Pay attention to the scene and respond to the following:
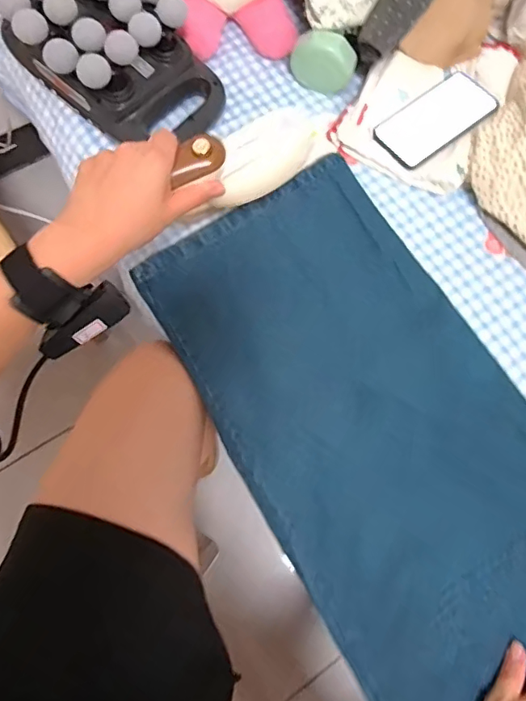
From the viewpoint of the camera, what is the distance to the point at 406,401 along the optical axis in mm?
546

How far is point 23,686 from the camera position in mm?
449

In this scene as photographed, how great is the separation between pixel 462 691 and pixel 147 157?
0.547 m

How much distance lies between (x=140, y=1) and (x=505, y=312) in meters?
0.566

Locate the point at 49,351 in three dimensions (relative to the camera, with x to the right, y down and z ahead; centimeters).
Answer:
(-16.7, -0.2, 41.8)

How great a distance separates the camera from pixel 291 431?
0.557 m

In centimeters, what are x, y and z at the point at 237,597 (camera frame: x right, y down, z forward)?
(-3.8, 40.6, 93.1)

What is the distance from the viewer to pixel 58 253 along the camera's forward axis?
14.50 inches

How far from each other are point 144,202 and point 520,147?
44.9cm

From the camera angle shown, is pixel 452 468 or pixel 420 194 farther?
pixel 420 194

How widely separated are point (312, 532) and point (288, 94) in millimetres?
543

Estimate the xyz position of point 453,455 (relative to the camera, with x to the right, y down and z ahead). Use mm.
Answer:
(199, 106, 540)

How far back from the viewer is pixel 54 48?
1.733 ft

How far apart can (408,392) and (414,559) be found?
0.162 meters

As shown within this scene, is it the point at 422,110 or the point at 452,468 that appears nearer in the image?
the point at 452,468

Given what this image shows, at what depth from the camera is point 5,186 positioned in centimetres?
115.3

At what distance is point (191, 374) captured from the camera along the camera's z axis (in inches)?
22.38

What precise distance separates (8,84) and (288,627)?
96.3 cm

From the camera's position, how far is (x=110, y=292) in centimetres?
41.2

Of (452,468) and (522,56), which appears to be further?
(522,56)

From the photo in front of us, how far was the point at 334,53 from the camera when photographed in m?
0.598
